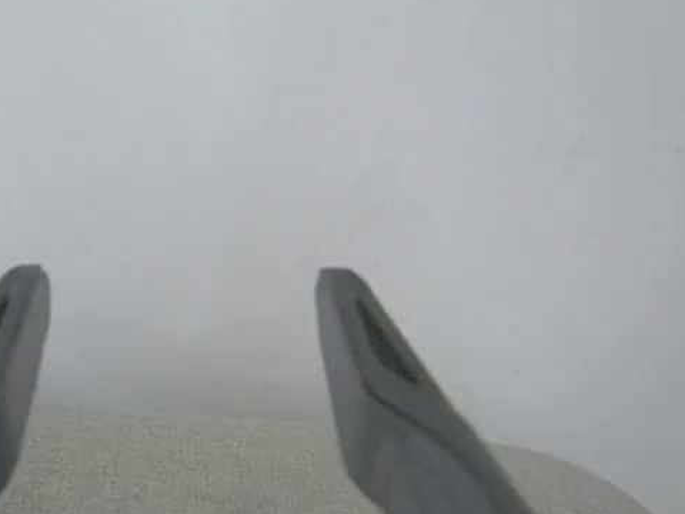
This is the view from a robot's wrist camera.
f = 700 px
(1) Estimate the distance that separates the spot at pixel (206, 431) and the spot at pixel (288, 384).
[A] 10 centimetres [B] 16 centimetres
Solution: [B] 16 centimetres
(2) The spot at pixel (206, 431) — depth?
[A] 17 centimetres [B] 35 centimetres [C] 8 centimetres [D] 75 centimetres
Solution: [B] 35 centimetres
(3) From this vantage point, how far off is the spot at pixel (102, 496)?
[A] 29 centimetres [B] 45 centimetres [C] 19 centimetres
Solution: [A] 29 centimetres
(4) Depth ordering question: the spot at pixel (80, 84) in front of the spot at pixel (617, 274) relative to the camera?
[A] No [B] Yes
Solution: [B] Yes
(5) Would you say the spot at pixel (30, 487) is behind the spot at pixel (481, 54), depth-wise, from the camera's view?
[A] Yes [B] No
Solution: [B] No
